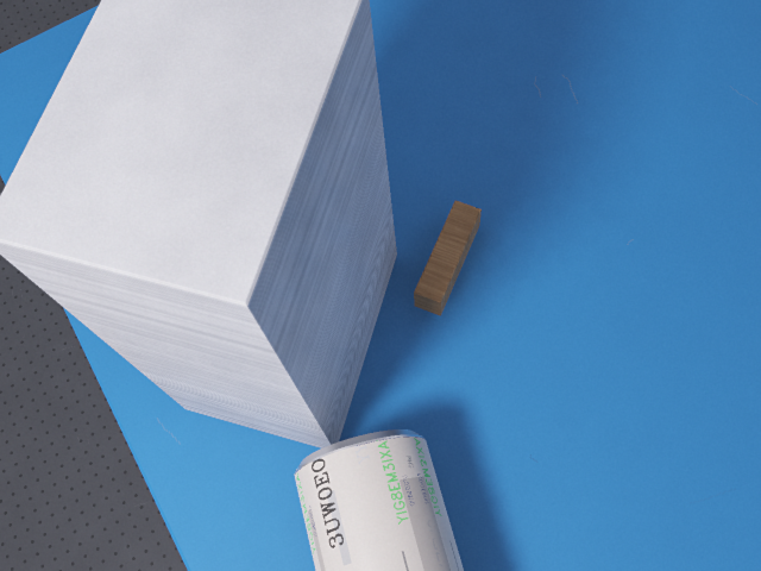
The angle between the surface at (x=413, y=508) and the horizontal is 33 deg.
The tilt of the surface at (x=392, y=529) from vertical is 78 deg.
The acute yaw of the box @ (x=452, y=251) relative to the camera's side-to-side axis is 66 deg.
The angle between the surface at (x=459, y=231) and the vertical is 90 deg.
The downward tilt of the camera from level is 67 deg.
